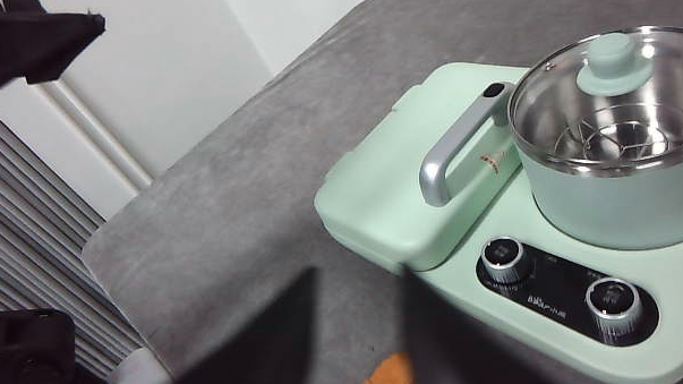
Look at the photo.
how far is the chrome handle at (x=491, y=103) off the gripper centerline, left or right?
Answer: Right 121 mm
Please estimate the fingertips' distance from the knob at (x=506, y=263).
Answer: 297 mm
how far in front of the tool tip is the pot at (x=607, y=118), along the approach
Answer: 268 mm
How far do I shift left or right to line up with the pot at (x=607, y=118)?
Answer: Right 190 mm
